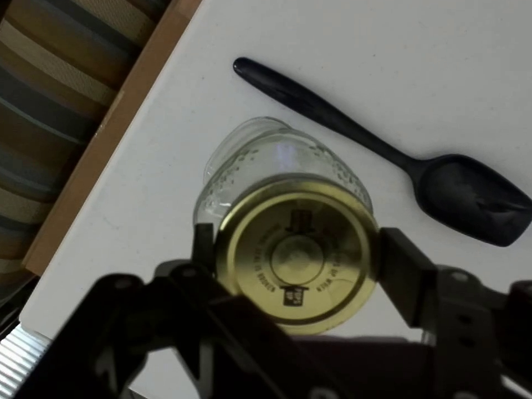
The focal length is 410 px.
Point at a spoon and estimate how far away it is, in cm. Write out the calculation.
Location: (467, 197)
Opposite edges: (237, 74), (526, 227)
Span in the image = √((526 - 237)² + (227 - 74)²) = 327 px
Real span ≈ 24.6 cm
Distance from the camera = focal length × real span / span in the image = 410 × 24.6 / 327 = 30.8 cm
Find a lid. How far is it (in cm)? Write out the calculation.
Location: (298, 231)
Opposite edges: (234, 203), (368, 297)
Span in the image = √((368 - 234)² + (297 - 203)²) = 164 px
Real span ≈ 6.3 cm
Distance from the camera = focal length × real span / span in the image = 410 × 6.3 / 164 = 15.8 cm
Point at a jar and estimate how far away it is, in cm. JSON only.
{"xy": [283, 203], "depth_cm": 15.0}
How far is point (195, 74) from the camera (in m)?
0.312
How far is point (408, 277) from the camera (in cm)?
13.7
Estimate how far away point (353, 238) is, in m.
0.153
